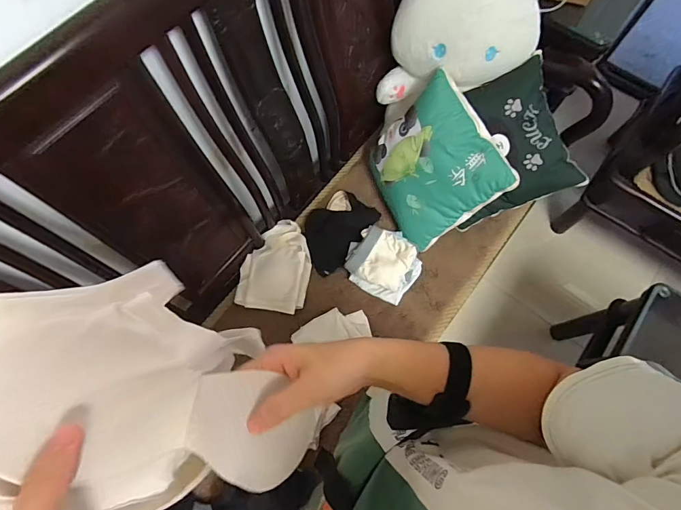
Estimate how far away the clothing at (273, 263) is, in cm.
101.7
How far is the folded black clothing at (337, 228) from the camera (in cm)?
105.9
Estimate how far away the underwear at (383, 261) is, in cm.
101.8
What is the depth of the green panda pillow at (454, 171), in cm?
98.4
